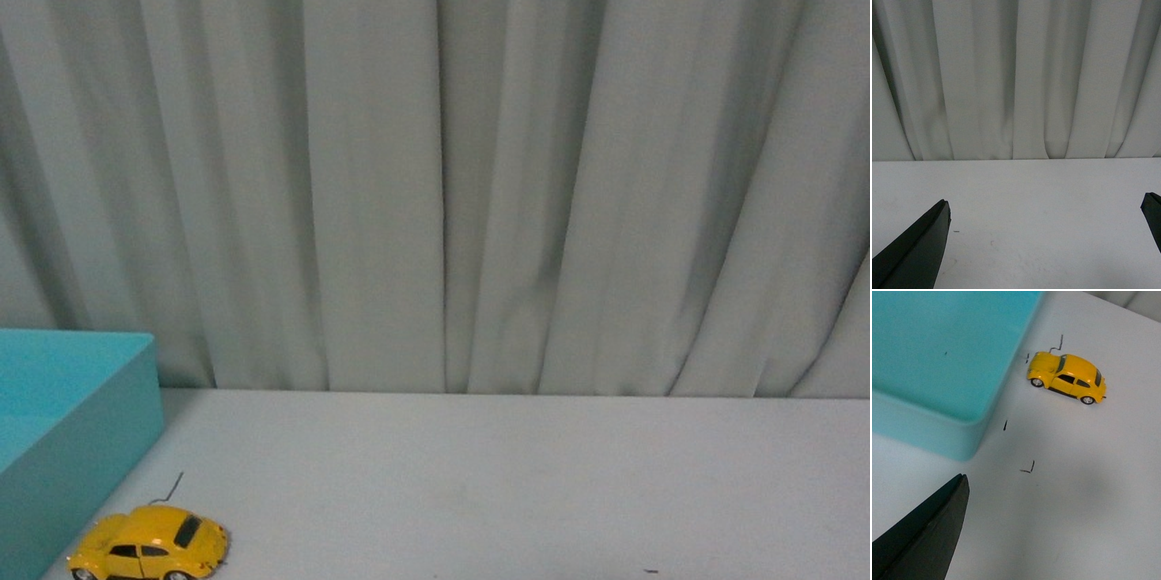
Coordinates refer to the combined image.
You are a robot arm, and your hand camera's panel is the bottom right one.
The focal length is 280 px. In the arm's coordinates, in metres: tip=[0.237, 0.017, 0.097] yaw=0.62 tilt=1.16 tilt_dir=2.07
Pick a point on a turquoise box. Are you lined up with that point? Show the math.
Turquoise box: at (920, 365)
Where the gripper would land, going straight down: (1000, 555)
Gap right in the picture ≈ -0.115 m
Gap up in the picture ≈ 0.190 m
Picture right, in the arm's axes = (cos(yaw), sin(yaw)) = (cos(0.62), sin(0.62)) = (0.814, 0.581)
Picture up, in the arm's axes = (-sin(yaw), cos(yaw)) = (-0.581, 0.814)
Move = gap right * picture right + gap up * picture up = -0.115 * (0.814, 0.581) + 0.190 * (-0.581, 0.814) = (-0.204, 0.088) m
Goal = tip + move = (0.237, 0.017) + (-0.204, 0.088) = (0.033, 0.105) m
Length of the move = sqrt((-0.204)^2 + 0.088^2) = 0.222 m
Lined up (within 0.02 m)? 0.222 >= 0.02, so no
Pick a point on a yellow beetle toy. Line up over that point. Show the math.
Yellow beetle toy: at (1066, 377)
Where the gripper would land, going straight down: (1000, 555)
Gap right in the picture ≈ 0.054 m
Gap up in the picture ≈ 0.198 m
Picture right, in the arm's axes = (cos(yaw), sin(yaw)) = (cos(0.62), sin(0.62)) = (0.814, 0.581)
Picture up, in the arm's axes = (-sin(yaw), cos(yaw)) = (-0.581, 0.814)
Move = gap right * picture right + gap up * picture up = 0.054 * (0.814, 0.581) + 0.198 * (-0.581, 0.814) = (-0.071, 0.193) m
Goal = tip + move = (0.237, 0.017) + (-0.071, 0.193) = (0.166, 0.210) m
Length of the move = sqrt((-0.071)^2 + 0.193^2) = 0.206 m
Lined up before moving (within 0.02 m)? 0.206 >= 0.02, so no
